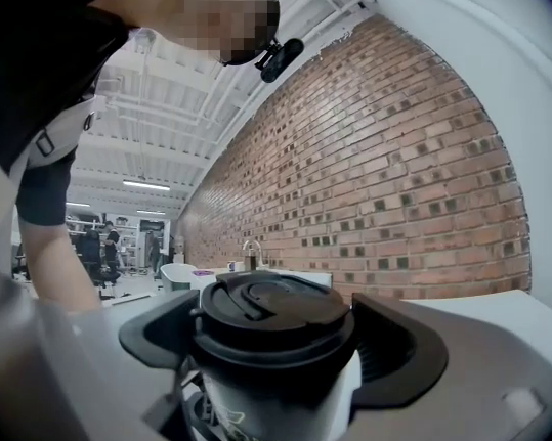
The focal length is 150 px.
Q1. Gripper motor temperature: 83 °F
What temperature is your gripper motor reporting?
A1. My gripper motor is reporting 83 °F.

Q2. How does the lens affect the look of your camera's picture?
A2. Wide-angle, fisheye-like distortion

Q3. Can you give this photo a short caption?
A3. Gripper holding a lidded cup in a brick-walled workspace

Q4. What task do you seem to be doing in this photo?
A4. Gripping a lidded cup

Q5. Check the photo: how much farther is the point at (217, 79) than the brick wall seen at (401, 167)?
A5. 68.1cm

